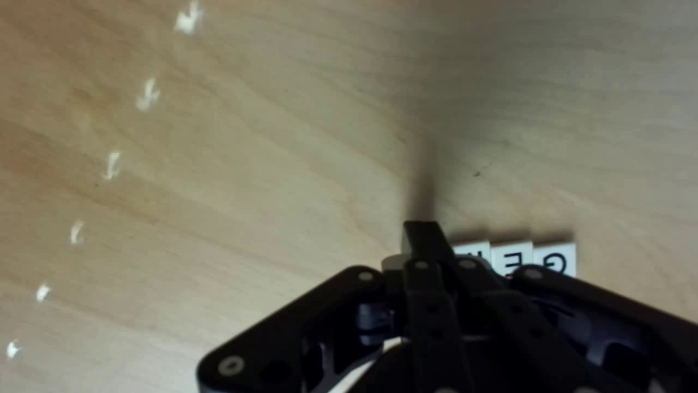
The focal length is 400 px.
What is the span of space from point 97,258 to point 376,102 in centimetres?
14.2

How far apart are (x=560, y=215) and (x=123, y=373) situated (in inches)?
8.59

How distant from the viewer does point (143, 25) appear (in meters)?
0.16

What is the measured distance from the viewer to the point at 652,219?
177 millimetres

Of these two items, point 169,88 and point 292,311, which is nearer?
point 292,311

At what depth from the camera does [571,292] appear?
11.1 cm

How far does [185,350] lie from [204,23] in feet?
0.48

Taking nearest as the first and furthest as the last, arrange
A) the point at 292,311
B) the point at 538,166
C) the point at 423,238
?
the point at 292,311 < the point at 423,238 < the point at 538,166

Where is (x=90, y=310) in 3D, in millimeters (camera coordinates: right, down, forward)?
(-121, 52, 186)

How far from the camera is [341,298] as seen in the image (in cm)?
10.9

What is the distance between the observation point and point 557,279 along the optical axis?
11.8 cm

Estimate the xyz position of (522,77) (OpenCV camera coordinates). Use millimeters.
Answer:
(69, -49, 162)

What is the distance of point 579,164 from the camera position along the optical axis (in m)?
0.17

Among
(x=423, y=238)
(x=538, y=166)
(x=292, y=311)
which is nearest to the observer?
(x=292, y=311)

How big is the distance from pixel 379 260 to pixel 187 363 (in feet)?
0.35

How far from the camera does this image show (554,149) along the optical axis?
170 millimetres

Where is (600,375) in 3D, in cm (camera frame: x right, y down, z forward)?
(4.6, 3.3, 7.4)

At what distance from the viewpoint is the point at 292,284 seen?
0.604ft

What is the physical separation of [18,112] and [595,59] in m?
0.23

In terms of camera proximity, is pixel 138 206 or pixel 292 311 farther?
pixel 138 206

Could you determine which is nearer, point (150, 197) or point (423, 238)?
point (423, 238)

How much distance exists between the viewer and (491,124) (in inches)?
6.57
